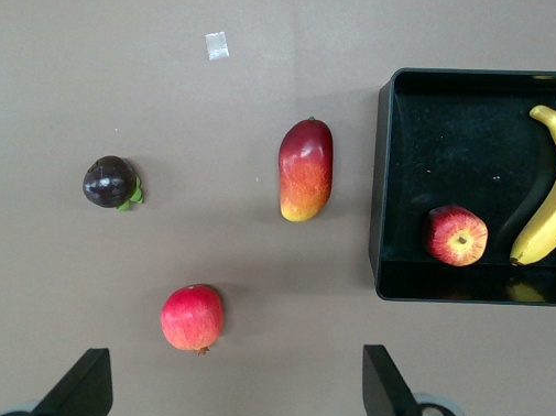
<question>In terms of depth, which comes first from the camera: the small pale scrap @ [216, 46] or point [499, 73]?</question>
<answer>point [499, 73]</answer>
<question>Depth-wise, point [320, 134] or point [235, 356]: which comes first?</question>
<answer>point [320, 134]</answer>
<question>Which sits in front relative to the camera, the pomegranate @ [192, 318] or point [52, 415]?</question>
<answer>point [52, 415]</answer>
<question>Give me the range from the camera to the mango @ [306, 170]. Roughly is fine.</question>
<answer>48cm</answer>
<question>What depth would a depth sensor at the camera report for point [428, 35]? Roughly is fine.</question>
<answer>49cm</answer>
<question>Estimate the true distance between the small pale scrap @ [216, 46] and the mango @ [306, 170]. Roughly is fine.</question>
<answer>18cm</answer>
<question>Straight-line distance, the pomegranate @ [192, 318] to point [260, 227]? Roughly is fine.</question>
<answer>14cm</answer>
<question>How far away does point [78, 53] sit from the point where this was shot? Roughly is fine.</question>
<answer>50cm</answer>
